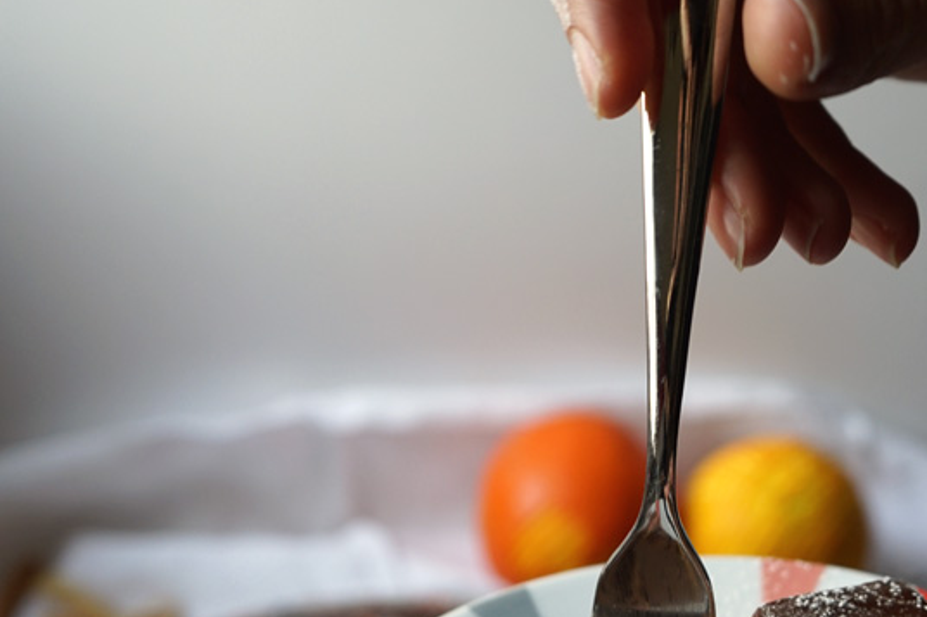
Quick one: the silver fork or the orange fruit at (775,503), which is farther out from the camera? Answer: the orange fruit
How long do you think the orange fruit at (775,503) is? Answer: around 5 cm
